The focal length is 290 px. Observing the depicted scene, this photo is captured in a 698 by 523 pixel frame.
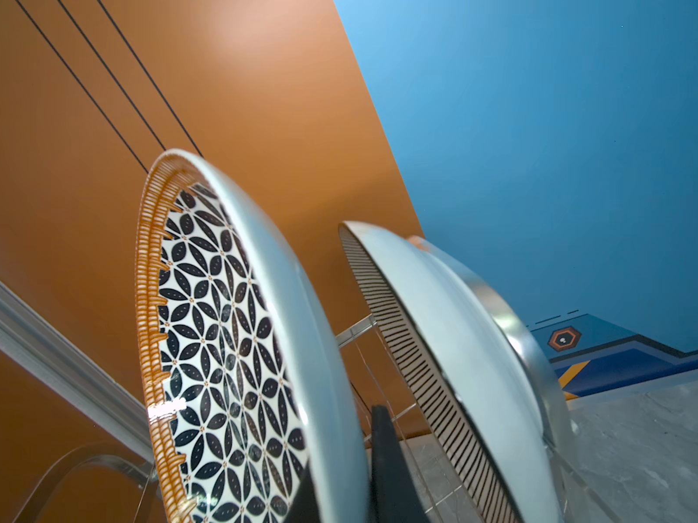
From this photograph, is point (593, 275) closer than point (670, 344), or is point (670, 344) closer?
point (593, 275)

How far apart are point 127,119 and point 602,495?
0.712 m

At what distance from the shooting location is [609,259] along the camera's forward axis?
36.4 centimetres

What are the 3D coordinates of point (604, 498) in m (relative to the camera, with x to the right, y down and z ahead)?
(0.322, 0.279, 0.363)

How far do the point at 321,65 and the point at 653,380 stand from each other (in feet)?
2.031

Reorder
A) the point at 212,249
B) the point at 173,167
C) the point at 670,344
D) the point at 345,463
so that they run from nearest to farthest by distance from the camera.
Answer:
1. the point at 345,463
2. the point at 173,167
3. the point at 212,249
4. the point at 670,344

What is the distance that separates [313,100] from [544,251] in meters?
0.331

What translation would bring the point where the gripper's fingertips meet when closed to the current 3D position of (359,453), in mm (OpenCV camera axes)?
(-1, -7, -27)

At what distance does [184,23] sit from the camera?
11.34 inches

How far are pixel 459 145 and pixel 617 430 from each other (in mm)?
439

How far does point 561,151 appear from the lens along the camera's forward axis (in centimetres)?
31.0

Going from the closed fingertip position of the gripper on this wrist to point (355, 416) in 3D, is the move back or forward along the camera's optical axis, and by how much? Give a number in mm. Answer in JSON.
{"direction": "back", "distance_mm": 22}

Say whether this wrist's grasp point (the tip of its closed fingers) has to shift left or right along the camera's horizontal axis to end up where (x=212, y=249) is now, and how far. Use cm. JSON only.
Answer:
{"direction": "left", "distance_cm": 7.8}

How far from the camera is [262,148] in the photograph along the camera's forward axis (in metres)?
0.338

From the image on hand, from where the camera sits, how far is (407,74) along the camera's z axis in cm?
29.0

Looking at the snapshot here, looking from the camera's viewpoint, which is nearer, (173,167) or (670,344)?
(173,167)

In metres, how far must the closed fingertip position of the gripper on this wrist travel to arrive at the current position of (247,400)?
0.099

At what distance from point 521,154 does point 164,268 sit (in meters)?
0.349

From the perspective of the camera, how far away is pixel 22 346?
18.84 inches

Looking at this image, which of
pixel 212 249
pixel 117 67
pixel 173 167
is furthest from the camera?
pixel 117 67

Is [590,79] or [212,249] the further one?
[590,79]

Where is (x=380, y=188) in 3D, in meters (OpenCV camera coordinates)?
(0.038, -0.082, 0.347)

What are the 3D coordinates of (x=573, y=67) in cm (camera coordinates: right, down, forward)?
(22.1, -17.9, 27.4)

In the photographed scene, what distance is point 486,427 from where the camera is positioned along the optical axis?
0.307ft

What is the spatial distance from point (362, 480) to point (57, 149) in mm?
487

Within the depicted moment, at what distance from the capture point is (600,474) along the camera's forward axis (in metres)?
0.380

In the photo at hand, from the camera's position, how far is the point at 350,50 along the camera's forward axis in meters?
0.285
